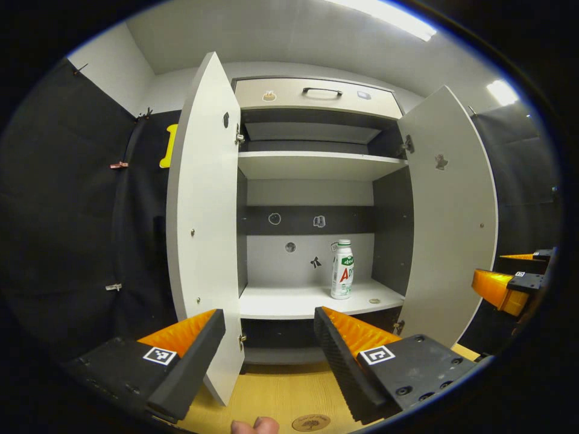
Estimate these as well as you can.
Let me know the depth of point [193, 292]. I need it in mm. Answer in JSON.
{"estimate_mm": 193}
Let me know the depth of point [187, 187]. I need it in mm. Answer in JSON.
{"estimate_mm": 193}
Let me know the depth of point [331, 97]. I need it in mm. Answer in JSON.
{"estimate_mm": 453}
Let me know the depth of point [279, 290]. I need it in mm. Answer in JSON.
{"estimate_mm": 638}
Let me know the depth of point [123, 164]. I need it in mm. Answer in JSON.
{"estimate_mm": 722}
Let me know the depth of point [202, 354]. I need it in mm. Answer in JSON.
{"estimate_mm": 79}
